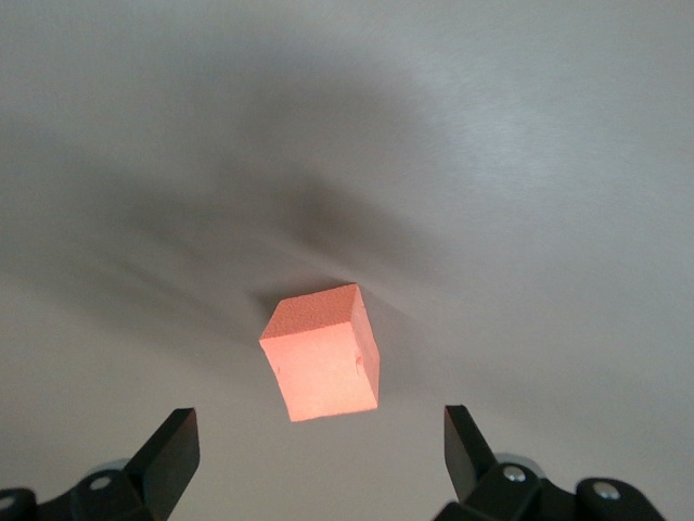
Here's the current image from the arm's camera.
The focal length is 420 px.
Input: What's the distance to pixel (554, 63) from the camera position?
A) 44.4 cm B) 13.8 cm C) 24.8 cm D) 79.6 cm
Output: C
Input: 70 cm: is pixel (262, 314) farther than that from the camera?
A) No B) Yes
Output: A
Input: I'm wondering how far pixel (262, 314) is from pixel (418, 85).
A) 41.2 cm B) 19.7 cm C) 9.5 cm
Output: B
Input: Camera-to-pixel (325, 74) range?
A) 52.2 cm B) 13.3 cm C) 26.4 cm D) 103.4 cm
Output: C
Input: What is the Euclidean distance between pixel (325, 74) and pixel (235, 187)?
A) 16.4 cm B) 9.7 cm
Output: B
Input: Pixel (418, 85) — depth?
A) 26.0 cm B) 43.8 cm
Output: A
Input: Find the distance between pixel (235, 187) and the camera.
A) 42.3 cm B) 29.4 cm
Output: B
